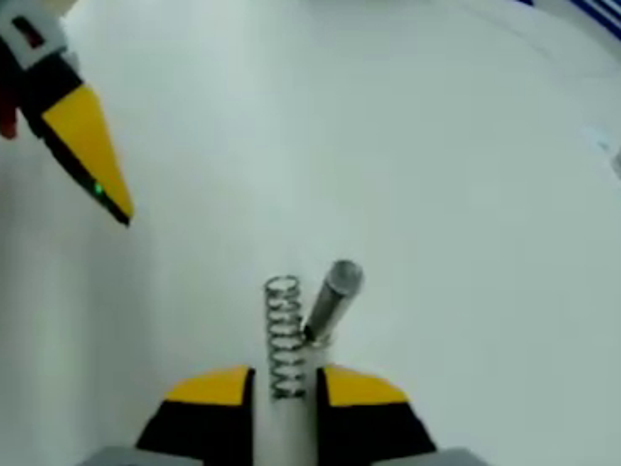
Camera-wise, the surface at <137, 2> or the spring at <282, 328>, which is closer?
spring at <282, 328>

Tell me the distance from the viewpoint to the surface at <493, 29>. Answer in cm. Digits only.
41.4

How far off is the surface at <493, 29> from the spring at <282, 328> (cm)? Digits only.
51.6

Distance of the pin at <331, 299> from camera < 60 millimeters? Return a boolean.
false

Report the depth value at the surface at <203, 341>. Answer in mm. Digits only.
142

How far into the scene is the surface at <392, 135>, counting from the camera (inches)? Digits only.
9.1

